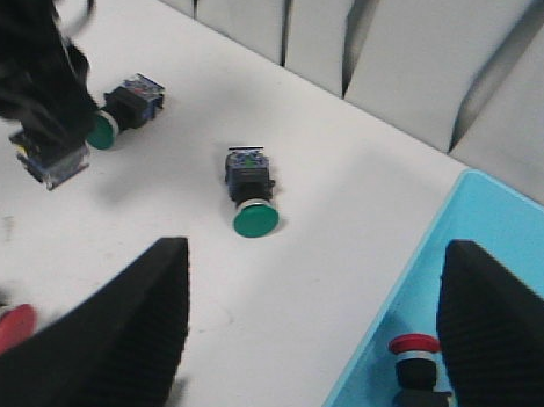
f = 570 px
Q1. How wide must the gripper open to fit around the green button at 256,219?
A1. about 3.6 cm

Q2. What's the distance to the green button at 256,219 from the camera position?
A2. about 46.9 cm

